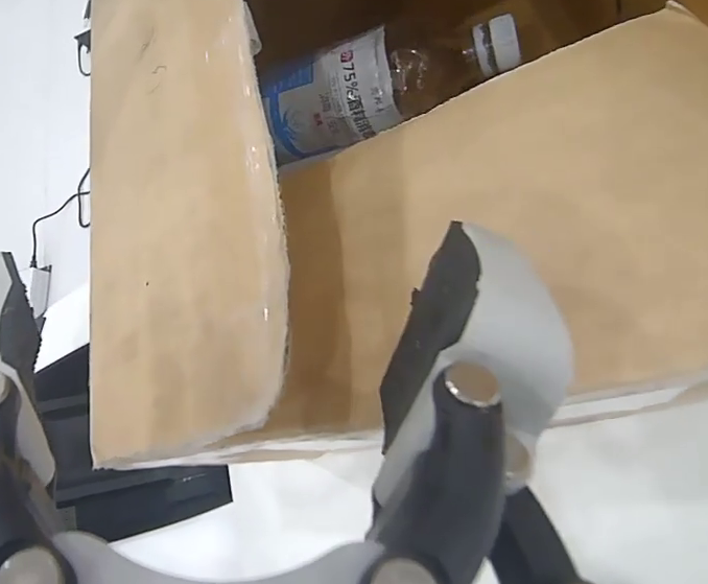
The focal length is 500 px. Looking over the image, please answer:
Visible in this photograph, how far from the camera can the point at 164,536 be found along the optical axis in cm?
63.6

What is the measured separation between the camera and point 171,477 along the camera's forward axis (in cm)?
75.6

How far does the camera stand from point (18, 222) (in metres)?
1.419

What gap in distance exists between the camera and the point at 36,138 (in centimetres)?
148.3

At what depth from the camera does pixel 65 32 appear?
61.53 inches

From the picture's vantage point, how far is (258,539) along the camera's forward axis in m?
0.625

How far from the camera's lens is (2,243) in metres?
1.424

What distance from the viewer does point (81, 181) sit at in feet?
4.438
